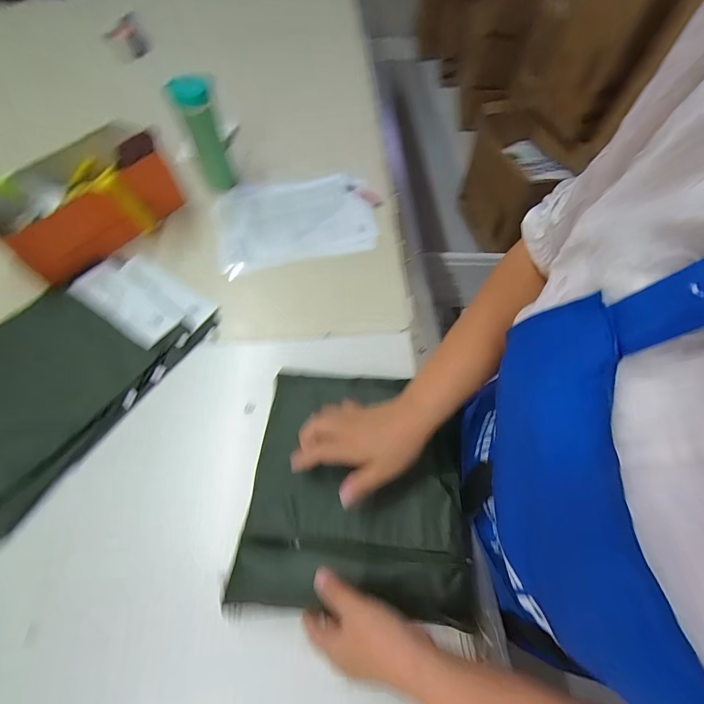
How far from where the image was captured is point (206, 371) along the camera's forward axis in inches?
22.06

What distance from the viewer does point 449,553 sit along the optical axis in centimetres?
37.1

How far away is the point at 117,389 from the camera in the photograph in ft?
1.756

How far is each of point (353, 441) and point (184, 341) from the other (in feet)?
1.129

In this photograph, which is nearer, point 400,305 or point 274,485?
point 274,485

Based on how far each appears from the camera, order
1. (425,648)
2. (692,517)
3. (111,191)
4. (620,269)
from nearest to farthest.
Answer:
(692,517), (620,269), (425,648), (111,191)

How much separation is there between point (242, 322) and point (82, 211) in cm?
31.8

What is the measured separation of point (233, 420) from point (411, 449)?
13.06 inches

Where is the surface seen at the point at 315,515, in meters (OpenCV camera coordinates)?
(-0.040, 0.178, 0.397)

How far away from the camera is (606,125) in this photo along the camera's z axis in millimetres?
1441

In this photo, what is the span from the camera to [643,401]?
0.541 feet

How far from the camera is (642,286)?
168 mm

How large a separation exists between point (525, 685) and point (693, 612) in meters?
0.185

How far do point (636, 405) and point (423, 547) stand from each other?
278mm

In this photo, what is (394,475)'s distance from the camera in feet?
1.177

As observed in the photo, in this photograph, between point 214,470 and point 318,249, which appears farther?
point 318,249

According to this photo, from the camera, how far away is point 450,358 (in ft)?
1.239

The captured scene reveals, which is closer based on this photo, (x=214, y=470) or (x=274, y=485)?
(x=274, y=485)

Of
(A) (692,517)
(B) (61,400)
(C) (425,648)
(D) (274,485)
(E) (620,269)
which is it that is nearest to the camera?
(A) (692,517)

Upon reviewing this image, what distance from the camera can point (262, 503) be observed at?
0.415 m

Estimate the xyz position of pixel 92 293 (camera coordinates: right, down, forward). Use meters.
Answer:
(-0.432, -0.097, 0.605)

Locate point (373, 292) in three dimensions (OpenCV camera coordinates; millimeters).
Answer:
(36, -102, 621)

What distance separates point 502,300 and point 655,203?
0.582 ft
